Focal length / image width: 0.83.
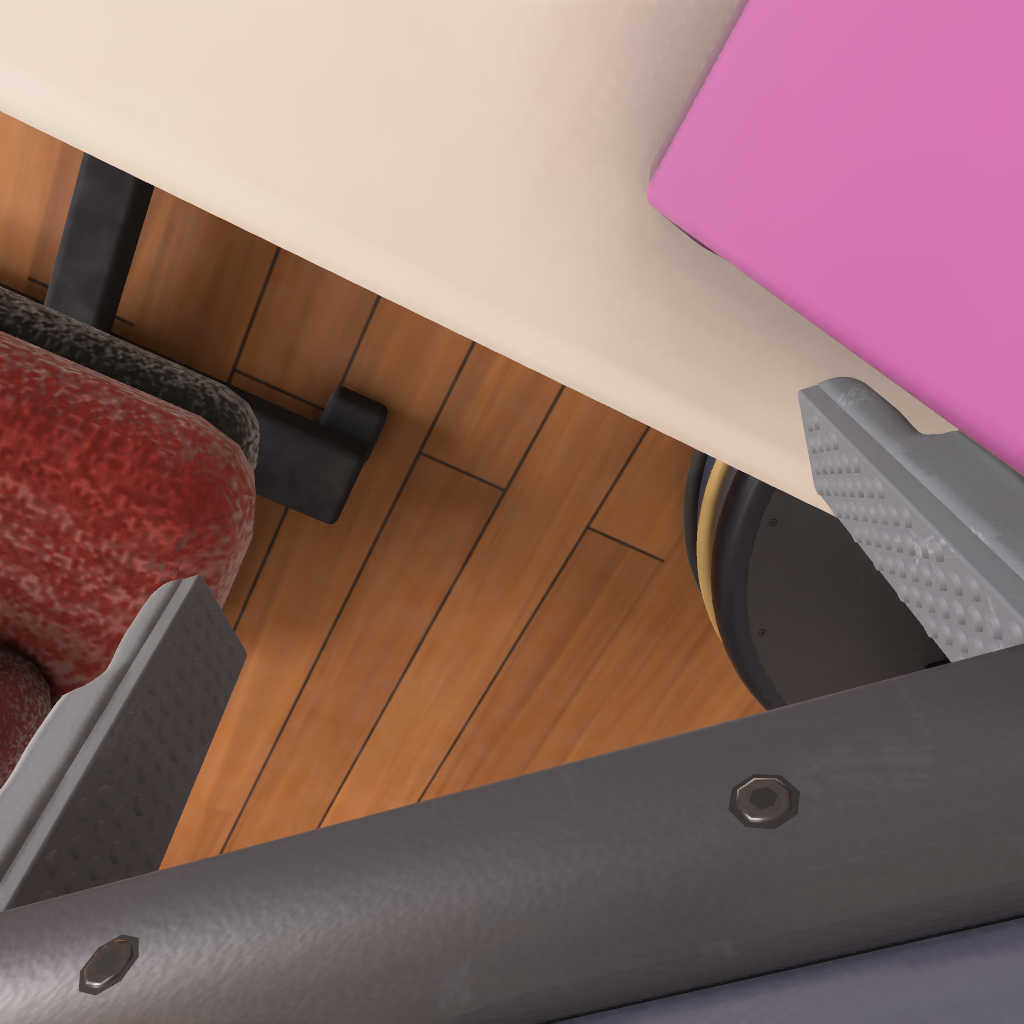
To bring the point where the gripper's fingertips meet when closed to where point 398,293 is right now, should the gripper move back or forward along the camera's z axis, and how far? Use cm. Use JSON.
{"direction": "forward", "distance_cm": 5.3}

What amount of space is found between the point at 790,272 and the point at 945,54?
0.025 meters

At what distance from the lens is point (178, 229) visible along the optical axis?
3.080 ft

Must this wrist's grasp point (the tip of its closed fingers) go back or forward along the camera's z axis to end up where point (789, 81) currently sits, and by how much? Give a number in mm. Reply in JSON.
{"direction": "back", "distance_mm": 39}

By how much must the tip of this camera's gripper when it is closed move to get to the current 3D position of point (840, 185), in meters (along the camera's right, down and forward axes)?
(0.038, -0.040, -0.061)

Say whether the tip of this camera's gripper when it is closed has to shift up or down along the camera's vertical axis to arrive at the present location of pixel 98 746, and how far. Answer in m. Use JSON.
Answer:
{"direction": "down", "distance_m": 0.029}

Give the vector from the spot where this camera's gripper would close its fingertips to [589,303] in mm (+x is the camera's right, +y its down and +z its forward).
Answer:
(20, -54, 51)

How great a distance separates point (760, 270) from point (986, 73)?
0.032 metres

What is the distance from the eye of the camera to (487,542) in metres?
1.128

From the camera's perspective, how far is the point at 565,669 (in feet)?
4.025

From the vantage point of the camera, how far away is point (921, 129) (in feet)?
0.279

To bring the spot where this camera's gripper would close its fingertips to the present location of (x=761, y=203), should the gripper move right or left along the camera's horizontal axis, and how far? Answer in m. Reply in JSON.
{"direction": "right", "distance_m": 0.034}

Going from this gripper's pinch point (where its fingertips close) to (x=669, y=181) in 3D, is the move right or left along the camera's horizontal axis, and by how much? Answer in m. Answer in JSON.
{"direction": "right", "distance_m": 0.029}

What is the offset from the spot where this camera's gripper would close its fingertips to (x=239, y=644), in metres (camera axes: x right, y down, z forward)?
(-0.051, 0.022, 0.009)

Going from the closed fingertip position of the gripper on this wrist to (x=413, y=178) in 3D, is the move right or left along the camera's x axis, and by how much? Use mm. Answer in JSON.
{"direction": "left", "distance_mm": 21}

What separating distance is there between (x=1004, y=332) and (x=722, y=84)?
0.094 meters

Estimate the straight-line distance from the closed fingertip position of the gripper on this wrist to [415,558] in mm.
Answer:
990

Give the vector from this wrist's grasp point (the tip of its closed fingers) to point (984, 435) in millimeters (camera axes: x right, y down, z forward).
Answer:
(38, -9, -91)

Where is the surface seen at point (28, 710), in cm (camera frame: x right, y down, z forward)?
(-23.3, 9.6, 41.1)

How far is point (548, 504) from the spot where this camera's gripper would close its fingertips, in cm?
95.0
